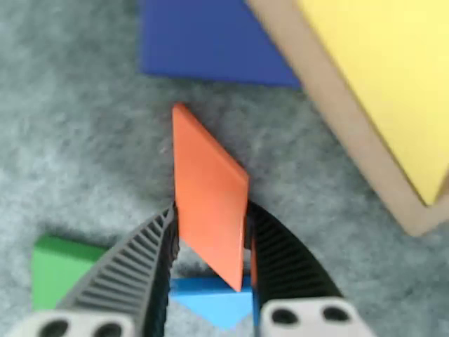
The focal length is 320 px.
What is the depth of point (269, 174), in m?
0.12
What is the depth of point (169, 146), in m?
0.11
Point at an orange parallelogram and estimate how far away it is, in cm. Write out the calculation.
Location: (209, 190)
Endpoints: (174, 198), (248, 196)
Size in the image = √((248 - 174)² + (198 - 196)²) = 74 px
Real size ≈ 2.6 cm
Depth = focal length × real size / size in the image = 320 × 2.6 / 74 = 11.2 cm
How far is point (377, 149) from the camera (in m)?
0.10
